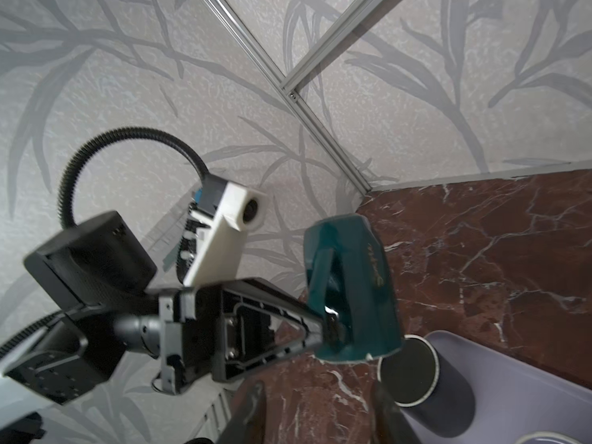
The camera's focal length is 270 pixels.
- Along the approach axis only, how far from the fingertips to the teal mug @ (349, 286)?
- approx. 0.090 m
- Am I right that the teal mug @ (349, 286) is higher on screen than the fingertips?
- yes
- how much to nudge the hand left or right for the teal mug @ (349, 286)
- 0.022 m to the right
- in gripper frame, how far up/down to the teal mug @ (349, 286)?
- 0.023 m down
